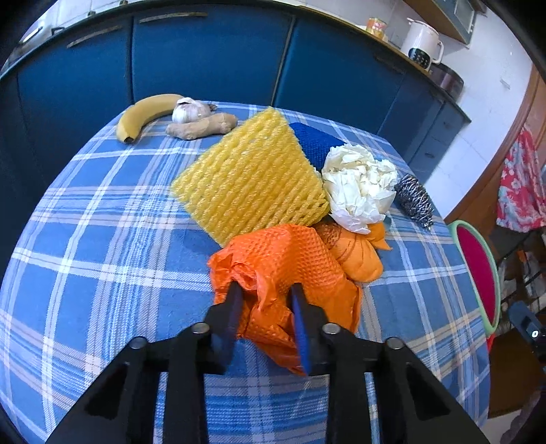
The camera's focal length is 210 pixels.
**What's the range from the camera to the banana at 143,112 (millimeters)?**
224

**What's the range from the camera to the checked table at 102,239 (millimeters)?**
131

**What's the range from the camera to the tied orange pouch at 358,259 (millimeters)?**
138

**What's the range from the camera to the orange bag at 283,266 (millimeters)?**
103

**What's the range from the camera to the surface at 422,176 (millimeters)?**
1089

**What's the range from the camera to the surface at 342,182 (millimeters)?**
128

